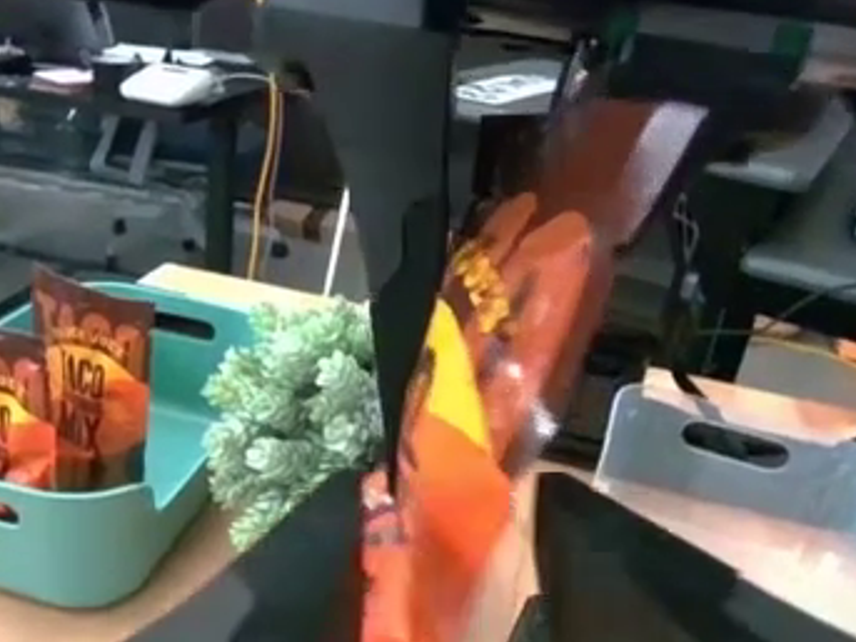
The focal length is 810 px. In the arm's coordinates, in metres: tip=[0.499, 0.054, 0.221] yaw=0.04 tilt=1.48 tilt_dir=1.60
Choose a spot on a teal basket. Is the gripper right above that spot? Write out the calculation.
Teal basket: pixel (38, 500)
Where the gripper would land: (432, 511)
Offset right in the image: about -0.127 m
Offset up in the image: about 0.186 m
Image right, in the arm's axes = (cos(yaw), sin(yaw)) = (cos(0.04), sin(0.04)) = (0.999, 0.040)
Image up, in the arm's axes = (-sin(yaw), cos(yaw)) = (-0.040, 0.999)
Move = offset right * image right + offset up * image up = -0.127 * (0.999, 0.040) + 0.186 * (-0.040, 0.999) = (-0.134, 0.181) m
Target = tip + move = (0.499, 0.054) + (-0.134, 0.181) = (0.365, 0.235) m
Length of the move = sqrt((-0.134)^2 + 0.181^2) = 0.225 m
Lined up (within 0.02 m)? 0.225 >= 0.02, so no
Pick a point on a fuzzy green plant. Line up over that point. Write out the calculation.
Fuzzy green plant: pixel (303, 413)
Where the gripper would land: (432, 511)
Offset right in the image: about -0.022 m
Offset up in the image: about 0.221 m
Image right, in the arm's axes = (cos(yaw), sin(yaw)) = (cos(0.04), sin(0.04)) = (0.999, 0.040)
Image up, in the arm's axes = (-sin(yaw), cos(yaw)) = (-0.040, 0.999)
Move = offset right * image right + offset up * image up = -0.022 * (0.999, 0.040) + 0.221 * (-0.040, 0.999) = (-0.031, 0.220) m
Target = tip + move = (0.499, 0.054) + (-0.031, 0.220) = (0.468, 0.274) m
Length of the move = sqrt((-0.031)^2 + 0.220^2) = 0.222 m
Lined up before moving (within 0.02 m)? 0.222 >= 0.02, so no
